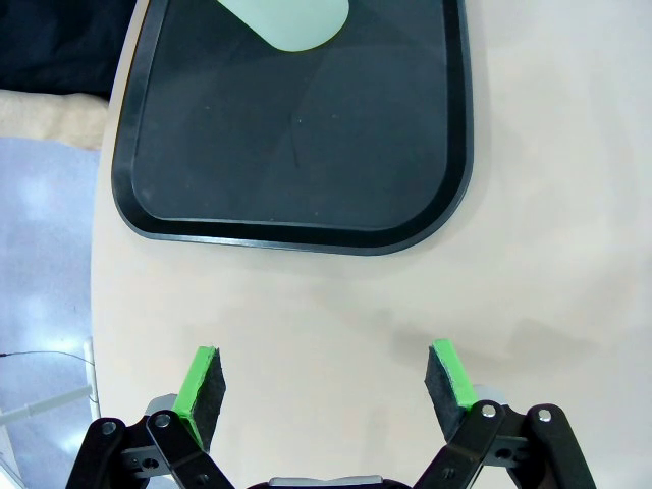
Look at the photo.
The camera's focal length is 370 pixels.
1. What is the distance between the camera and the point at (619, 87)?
Approximately 0.163 m.
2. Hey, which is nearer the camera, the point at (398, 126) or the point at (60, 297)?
The point at (398, 126).
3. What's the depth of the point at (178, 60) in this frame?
Approximately 0.257 m.
